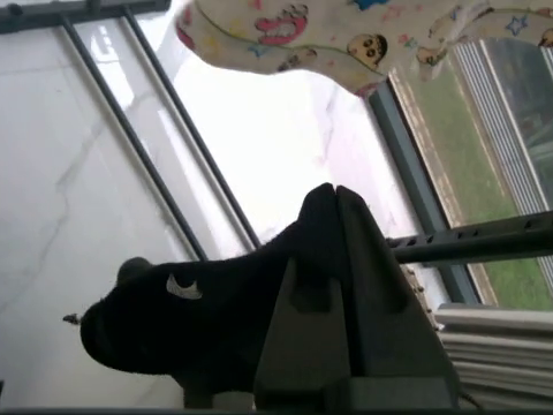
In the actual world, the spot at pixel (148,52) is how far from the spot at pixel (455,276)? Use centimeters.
117.0 cm
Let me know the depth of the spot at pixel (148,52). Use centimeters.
89.3 cm
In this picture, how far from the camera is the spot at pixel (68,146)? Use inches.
30.8 in
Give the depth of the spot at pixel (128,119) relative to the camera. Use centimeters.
85.3 cm
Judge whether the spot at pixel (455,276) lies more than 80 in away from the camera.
nope
